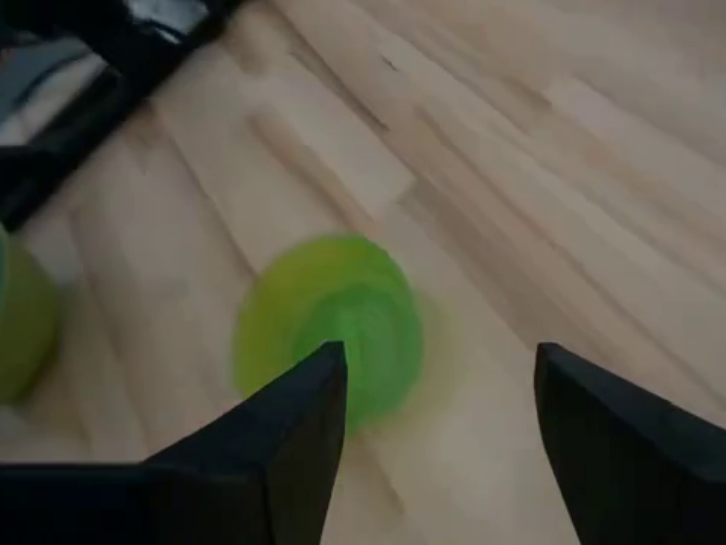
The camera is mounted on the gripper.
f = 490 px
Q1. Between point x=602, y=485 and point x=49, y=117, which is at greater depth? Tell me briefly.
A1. Between point x=602, y=485 and point x=49, y=117, the more distant from the lens is point x=49, y=117.

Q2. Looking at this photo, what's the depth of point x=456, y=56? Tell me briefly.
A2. The distance between the lens and point x=456, y=56 is 36.4 cm.

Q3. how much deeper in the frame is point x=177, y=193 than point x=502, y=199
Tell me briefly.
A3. From the camera, point x=177, y=193 is more distant than point x=502, y=199 by 14.5 cm.

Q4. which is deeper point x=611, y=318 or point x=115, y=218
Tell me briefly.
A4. When point x=611, y=318 and point x=115, y=218 are compared by camera distance, the farther is point x=115, y=218.

